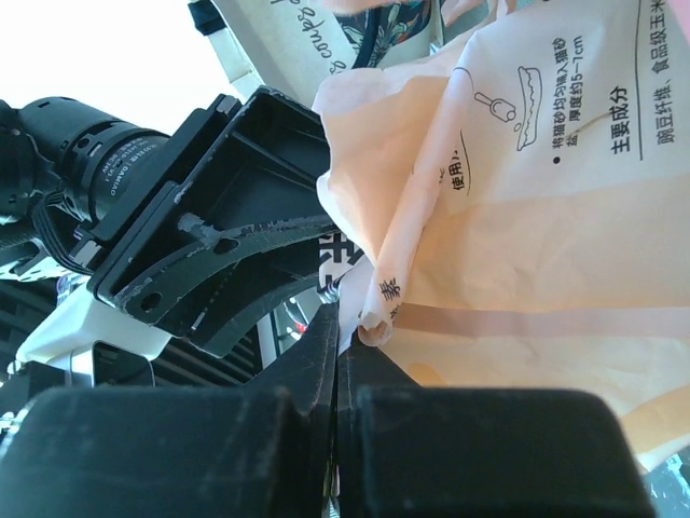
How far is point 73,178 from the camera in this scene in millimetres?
193

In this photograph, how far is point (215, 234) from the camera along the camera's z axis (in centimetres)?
15.2

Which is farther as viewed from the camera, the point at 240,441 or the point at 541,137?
the point at 541,137

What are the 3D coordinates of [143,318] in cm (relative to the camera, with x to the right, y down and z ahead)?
(-7.3, 2.2, 15.0)

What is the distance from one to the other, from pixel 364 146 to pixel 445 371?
8.0 centimetres

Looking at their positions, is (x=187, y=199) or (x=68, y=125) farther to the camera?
(x=68, y=125)

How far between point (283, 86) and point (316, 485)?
0.422 meters

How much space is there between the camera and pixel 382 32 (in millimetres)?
418

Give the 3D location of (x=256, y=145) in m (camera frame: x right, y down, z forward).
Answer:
(-0.035, -0.044, 0.165)

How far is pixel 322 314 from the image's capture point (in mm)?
129

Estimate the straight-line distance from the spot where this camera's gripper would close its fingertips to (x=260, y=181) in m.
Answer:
0.063

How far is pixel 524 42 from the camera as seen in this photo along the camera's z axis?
0.502 feet

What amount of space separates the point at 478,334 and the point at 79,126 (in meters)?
0.201

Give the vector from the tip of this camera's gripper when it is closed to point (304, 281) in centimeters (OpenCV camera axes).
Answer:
(-1.6, -0.8, 4.4)

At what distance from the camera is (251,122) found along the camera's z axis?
0.169 metres

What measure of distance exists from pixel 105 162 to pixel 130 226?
0.050 metres

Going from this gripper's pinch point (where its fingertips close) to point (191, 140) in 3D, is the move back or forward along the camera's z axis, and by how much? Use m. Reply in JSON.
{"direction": "forward", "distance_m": 0.020}

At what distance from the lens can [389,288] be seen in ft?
0.383

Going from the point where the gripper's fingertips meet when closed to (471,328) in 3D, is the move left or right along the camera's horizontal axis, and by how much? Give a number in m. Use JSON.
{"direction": "right", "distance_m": 0.046}

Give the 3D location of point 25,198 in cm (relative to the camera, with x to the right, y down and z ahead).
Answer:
(-14.7, -2.8, 19.1)

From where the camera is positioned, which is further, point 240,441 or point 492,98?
point 492,98

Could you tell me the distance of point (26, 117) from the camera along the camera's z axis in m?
0.207

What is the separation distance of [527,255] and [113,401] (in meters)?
0.142

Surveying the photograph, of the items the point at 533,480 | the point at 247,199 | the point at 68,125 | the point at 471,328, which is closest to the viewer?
the point at 533,480

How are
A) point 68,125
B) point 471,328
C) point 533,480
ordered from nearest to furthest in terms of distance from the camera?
point 533,480 → point 471,328 → point 68,125

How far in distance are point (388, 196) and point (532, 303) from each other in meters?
0.062

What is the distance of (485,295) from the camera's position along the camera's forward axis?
0.148 m
